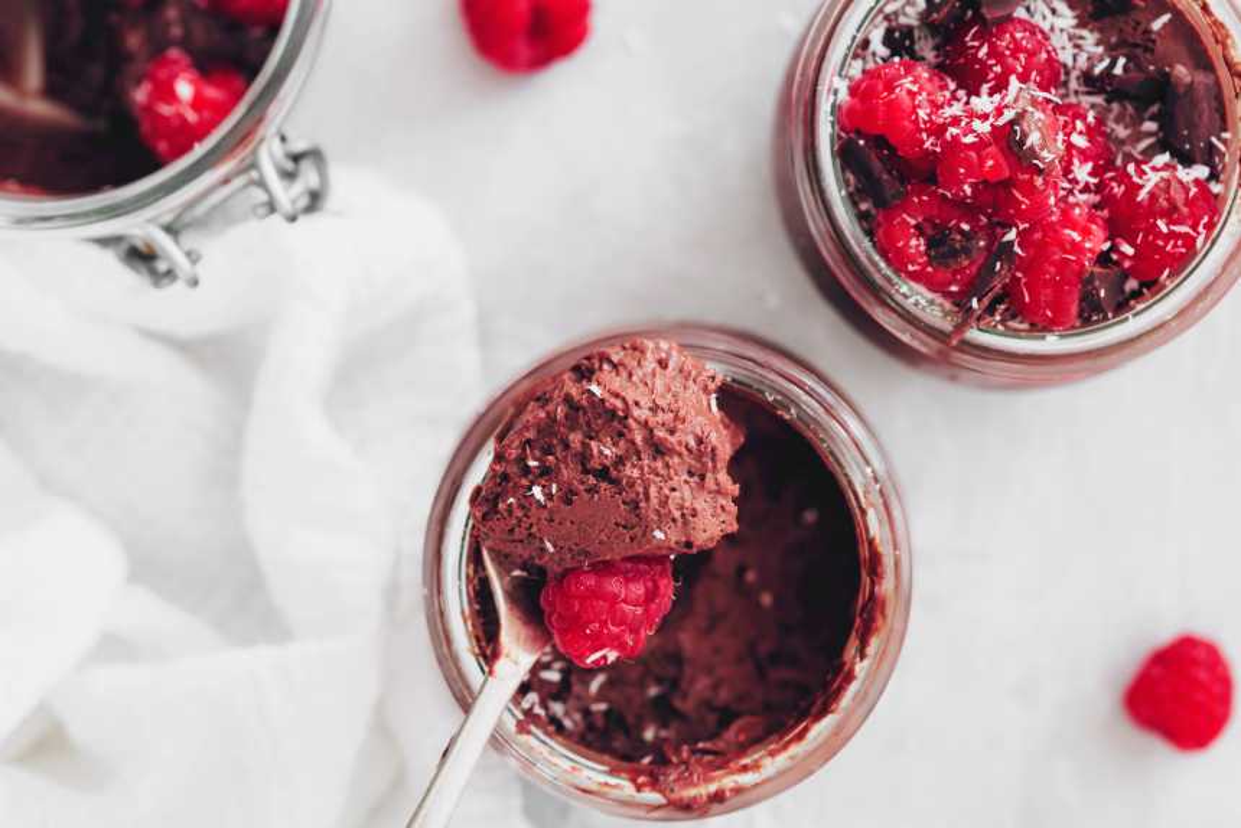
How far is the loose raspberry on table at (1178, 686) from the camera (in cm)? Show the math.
Edges: (1182, 633), (1181, 751)
Real size ≈ 2.3 cm
Size in pixels = sqrt((1182 - 1181)^2 + (751 - 633)^2) = 118 px
Focal length ≈ 2630 px
Depth = focal length * real size / size in pixels = 2630 * 2.3 / 118 = 51.3 cm
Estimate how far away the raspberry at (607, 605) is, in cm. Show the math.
Edges: (540, 599), (674, 599)
Real size ≈ 2.3 cm
Size in pixels = 674 - 540 = 134 px
Depth = focal length * real size / size in pixels = 2630 * 2.3 / 134 = 45.1 cm
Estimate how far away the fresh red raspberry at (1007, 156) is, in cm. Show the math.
Edges: (1020, 85), (1020, 226)
Real size ≈ 2.4 cm
Size in pixels = 226 - 85 = 141 px
Depth = focal length * real size / size in pixels = 2630 * 2.4 / 141 = 44.8 cm
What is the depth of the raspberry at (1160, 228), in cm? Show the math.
Edges: (1156, 159), (1155, 282)
Real size ≈ 2.2 cm
Size in pixels = sqrt((1156 - 1155)^2 + (282 - 159)^2) = 123 px
Depth = focal length * real size / size in pixels = 2630 * 2.2 / 123 = 47.0 cm
